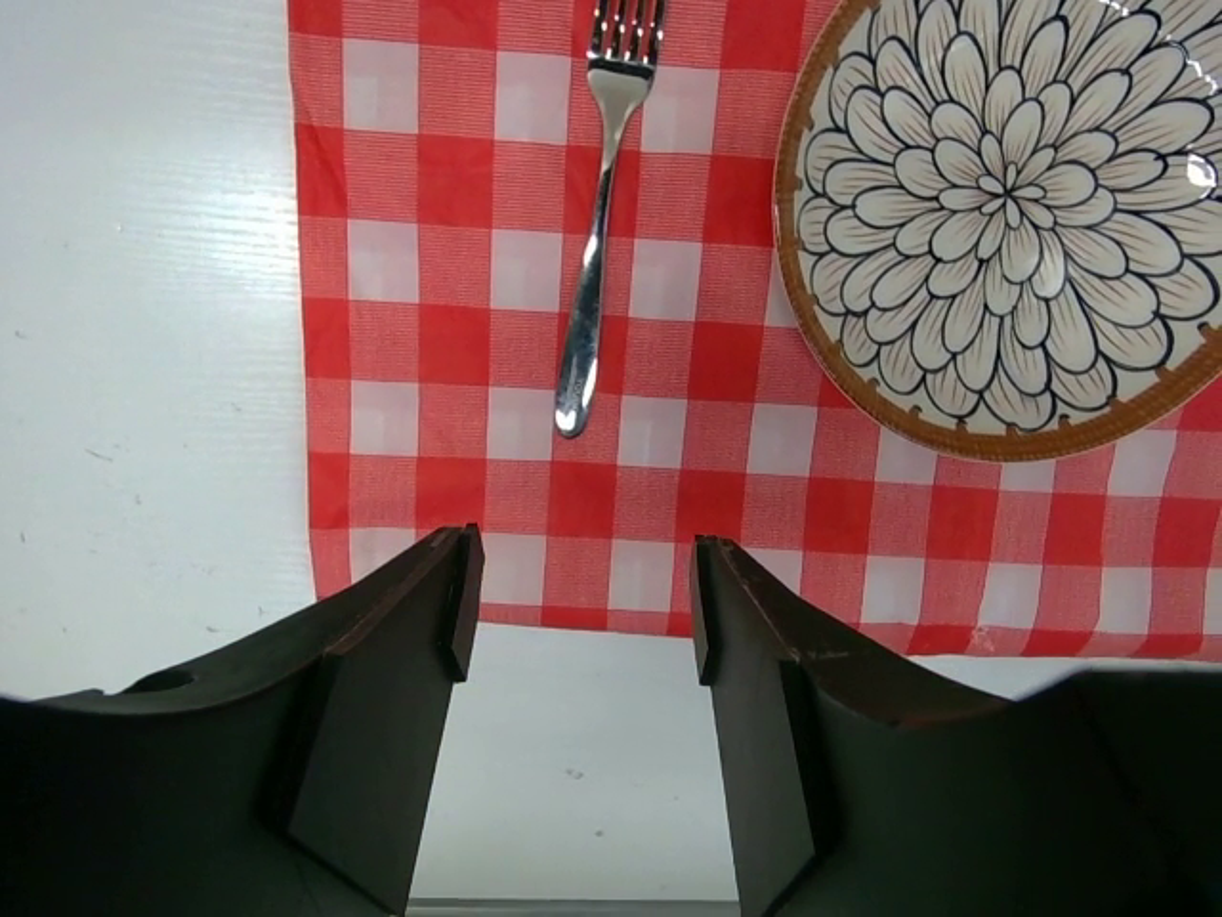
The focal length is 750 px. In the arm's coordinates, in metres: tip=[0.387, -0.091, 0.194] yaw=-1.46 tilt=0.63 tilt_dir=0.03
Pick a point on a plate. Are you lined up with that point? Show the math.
Plate: pixel (999, 199)
Going straight down, the gripper lands at: (576, 400)
Error right in the picture ≈ 0.170 m
Error up in the picture ≈ 0.083 m
Picture right, in the arm's axes = (cos(yaw), sin(yaw)) = (cos(-1.46), sin(-1.46)) = (0.111, -0.994)
Picture up, in the arm's axes = (-sin(yaw), cos(yaw)) = (0.994, 0.111)
Move = error right × picture right + error up × picture up = 0.170 × (0.111, -0.994) + 0.083 × (0.994, 0.111) = (0.101, -0.160) m
Goal = tip + move = (0.387, -0.091) + (0.101, -0.160) = (0.488, -0.251) m
Length of the move = √(0.101² + (-0.160)²) = 0.189 m
Lined up (within 0.02 m)? 0.189 ≥ 0.02, so no
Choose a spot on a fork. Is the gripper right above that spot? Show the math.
Fork: pixel (625, 42)
Going straight down, the gripper lands at: (576, 400)
Error right in the picture ≈ 0.020 m
Error up in the picture ≈ 0.138 m
Picture right, in the arm's axes = (cos(yaw), sin(yaw)) = (cos(-1.46), sin(-1.46)) = (0.111, -0.994)
Picture up, in the arm's axes = (-sin(yaw), cos(yaw)) = (0.994, 0.111)
Move = error right × picture right + error up × picture up = 0.020 × (0.111, -0.994) + 0.138 × (0.994, 0.111) = (0.139, -0.005) m
Goal = tip + move = (0.387, -0.091) + (0.139, -0.005) = (0.526, -0.096) m
Length of the move = √(0.139² + (-0.005)²) = 0.139 m
Lined up (within 0.02 m)? 0.139 ≥ 0.02, so no
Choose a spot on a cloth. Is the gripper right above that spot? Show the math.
Cloth: pixel (447, 125)
Going straight down, the gripper lands at: (576, 400)
Error right in the picture ≈ -0.048 m
Error up in the picture ≈ 0.109 m
Picture right, in the arm's axes = (cos(yaw), sin(yaw)) = (cos(-1.46), sin(-1.46)) = (0.111, -0.994)
Picture up, in the arm's axes = (-sin(yaw), cos(yaw)) = (0.994, 0.111)
Move = error right × picture right + error up × picture up = -0.048 × (0.111, -0.994) + 0.109 × (0.994, 0.111) = (0.103, 0.060) m
Goal = tip + move = (0.387, -0.091) + (0.103, 0.060) = (0.490, -0.031) m
Length of the move = √(0.103² + 0.060²) = 0.119 m
Lined up (within 0.02 m)? 0.119 ≥ 0.02, so no
